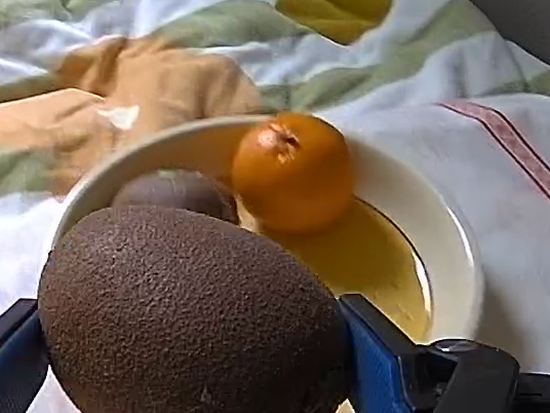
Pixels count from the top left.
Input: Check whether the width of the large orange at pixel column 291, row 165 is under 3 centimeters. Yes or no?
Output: No
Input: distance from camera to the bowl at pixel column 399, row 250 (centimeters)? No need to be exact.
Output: 36 centimeters
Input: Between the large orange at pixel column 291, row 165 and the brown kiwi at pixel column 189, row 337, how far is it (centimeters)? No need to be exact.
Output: 24 centimeters
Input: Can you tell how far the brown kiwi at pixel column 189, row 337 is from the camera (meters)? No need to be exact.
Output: 0.12 meters
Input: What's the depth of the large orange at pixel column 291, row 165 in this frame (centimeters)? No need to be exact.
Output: 35 centimeters
